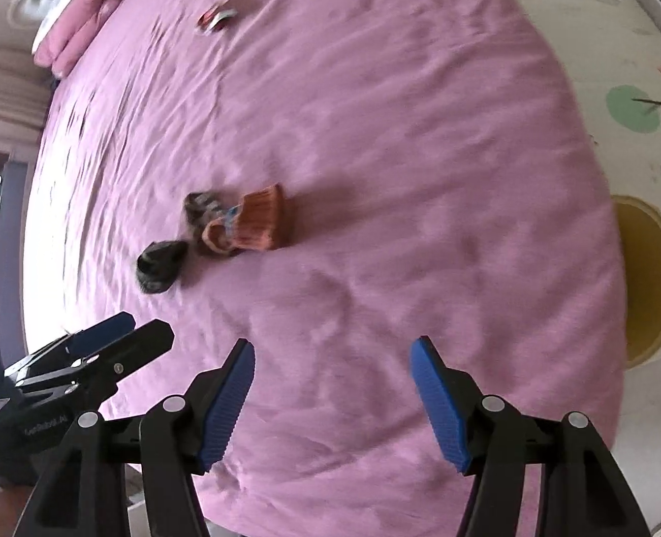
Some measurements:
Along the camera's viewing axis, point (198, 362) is 33 centimeters out.
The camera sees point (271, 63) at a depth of 30 centimeters.
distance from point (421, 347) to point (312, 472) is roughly 23 centimeters
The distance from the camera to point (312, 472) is 26 centimeters.
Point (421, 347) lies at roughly 11 centimeters from the camera.
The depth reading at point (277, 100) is 30 centimeters.
